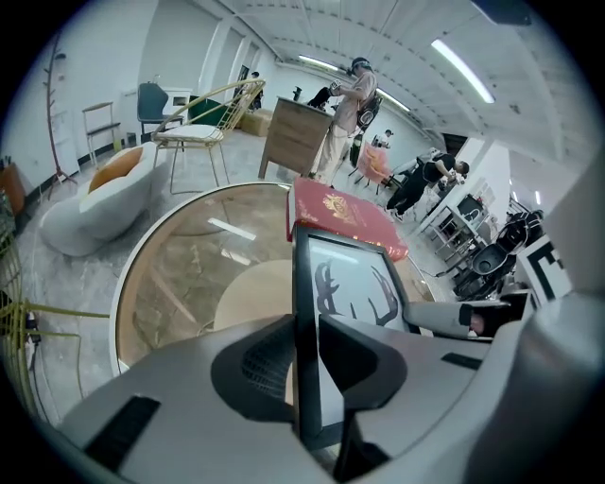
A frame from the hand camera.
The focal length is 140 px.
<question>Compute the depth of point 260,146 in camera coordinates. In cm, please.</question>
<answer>219.9 cm</answer>
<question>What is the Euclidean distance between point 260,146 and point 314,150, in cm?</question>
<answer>174.0 cm</answer>
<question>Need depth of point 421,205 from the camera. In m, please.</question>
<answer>2.589 m</answer>
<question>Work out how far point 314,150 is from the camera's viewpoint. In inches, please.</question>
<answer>41.7 in</answer>
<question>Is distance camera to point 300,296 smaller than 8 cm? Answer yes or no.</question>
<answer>No</answer>
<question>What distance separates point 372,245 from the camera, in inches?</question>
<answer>8.8 in</answer>
